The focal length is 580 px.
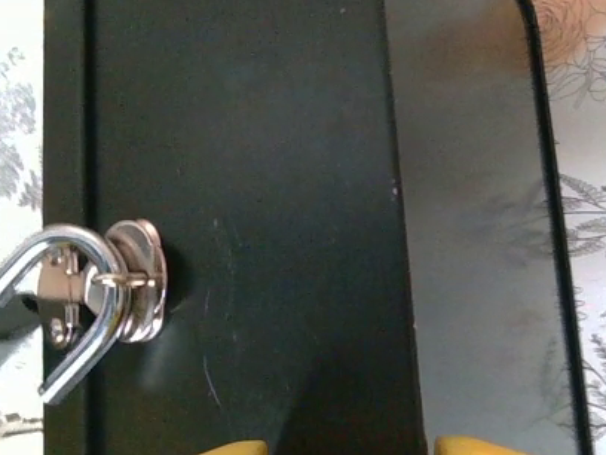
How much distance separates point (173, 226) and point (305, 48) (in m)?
0.041

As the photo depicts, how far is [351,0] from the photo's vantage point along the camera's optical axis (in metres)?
0.096

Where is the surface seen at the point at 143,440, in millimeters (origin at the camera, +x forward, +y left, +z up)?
(112, 31, -41)

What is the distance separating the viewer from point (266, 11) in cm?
10.5

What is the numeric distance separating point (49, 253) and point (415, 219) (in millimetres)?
70

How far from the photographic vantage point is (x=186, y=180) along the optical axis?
0.111 meters

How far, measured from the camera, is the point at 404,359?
0.277 ft

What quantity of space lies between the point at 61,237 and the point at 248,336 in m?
0.041

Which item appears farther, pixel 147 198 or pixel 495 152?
pixel 495 152

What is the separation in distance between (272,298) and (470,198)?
2.00 inches

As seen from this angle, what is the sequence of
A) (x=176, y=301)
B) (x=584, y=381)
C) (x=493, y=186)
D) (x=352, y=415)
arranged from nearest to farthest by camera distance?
(x=352, y=415) → (x=176, y=301) → (x=493, y=186) → (x=584, y=381)

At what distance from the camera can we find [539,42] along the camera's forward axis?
241mm

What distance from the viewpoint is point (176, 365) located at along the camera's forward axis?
0.109m

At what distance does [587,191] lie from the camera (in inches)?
9.07

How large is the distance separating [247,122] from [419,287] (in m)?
0.042

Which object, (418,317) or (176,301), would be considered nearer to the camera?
(418,317)

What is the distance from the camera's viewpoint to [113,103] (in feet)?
0.412

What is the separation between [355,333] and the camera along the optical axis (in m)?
0.088

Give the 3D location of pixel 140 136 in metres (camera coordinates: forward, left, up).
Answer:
(0.120, 0.033, 0.018)

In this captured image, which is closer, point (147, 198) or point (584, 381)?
point (147, 198)

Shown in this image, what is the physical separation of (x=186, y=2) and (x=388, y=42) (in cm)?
4.6

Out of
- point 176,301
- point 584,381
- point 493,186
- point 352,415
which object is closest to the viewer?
point 352,415

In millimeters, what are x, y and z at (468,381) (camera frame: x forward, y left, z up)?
(104, -31, -28)
